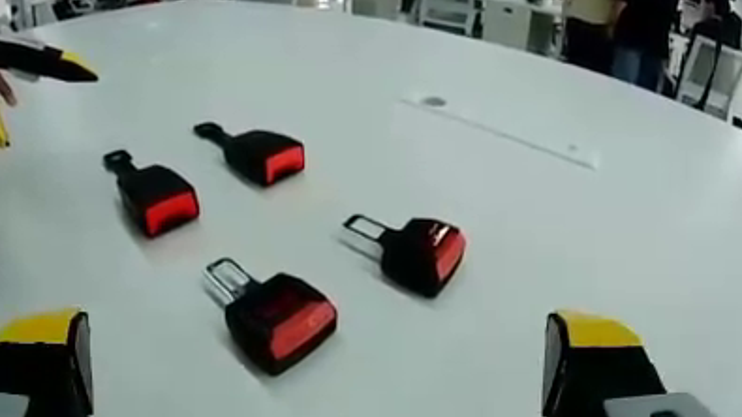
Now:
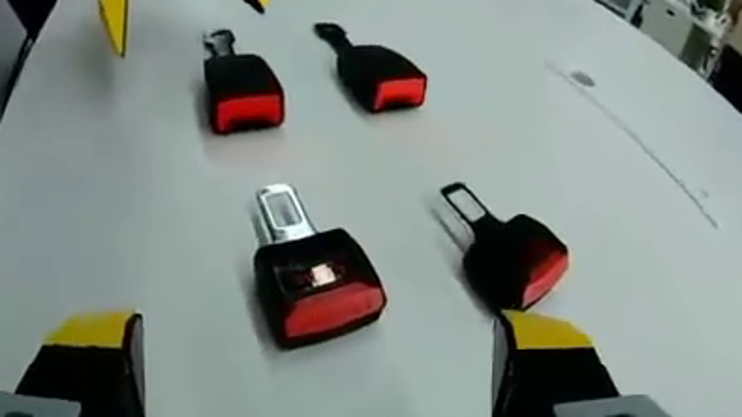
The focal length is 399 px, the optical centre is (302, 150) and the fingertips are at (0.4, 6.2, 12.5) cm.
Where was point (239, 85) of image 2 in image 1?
[157, 191]
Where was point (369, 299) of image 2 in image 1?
[324, 312]
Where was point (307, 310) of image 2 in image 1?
[283, 334]
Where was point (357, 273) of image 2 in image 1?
[307, 297]
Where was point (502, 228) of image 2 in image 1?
[401, 234]
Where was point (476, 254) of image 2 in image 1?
[389, 259]
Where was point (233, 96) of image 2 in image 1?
[157, 201]
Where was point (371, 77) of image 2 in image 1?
[256, 158]
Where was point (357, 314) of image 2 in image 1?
[321, 325]
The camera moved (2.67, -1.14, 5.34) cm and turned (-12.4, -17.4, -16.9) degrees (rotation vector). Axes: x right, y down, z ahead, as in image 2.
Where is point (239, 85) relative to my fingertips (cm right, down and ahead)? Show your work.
In image 1: (157, 191)
Lens distortion: too large to triangulate
Estimated depth ≈ 26.9 cm
Right of the camera = (x - centre x) * depth / focal length = (239 - 302) * 26.9 / 399 = -4.2 cm
Down from the camera = (y - centre y) * depth / focal length = (85 - 150) * 26.9 / 399 = -4.4 cm
From the fingertips = (right, down, depth) - fingertips = (-4.2, -4.4, 26.9) - (0.4, 6.2, 12.5) = (-4.6, -10.6, 14.4) cm
Would closing now pinch that exact spot? no
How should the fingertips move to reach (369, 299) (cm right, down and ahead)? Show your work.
In image 1: (324, 312)
Lens distortion: small
Corrected for the turn = (324, 312) rotated by (12.4, 17.4, 16.9) degrees = (408, 241)
Parallax in y = 241 - 299 = -58 px
Pixels from centre = 241 - 150 = 91 px
Depth = (focal length * move down - pixels from centre * move ahead) / parallax = (399 * (-1.14) - 91 * 5.34) / (-58) = (-454.86 - 485.94) / (-58) = -940.8 / (-58) = 16.2 cm
Right of the camera ≈ 2.9 cm
Down from the camera ≈ 6.4 cm
From the fingertips = (right, down, depth) - fingertips = (2.9, 6.4, 16.2) - (0.4, 6.2, 12.5) = (2.5, 0.2, 3.7) cm
Would closing now pinch that exact spot? no
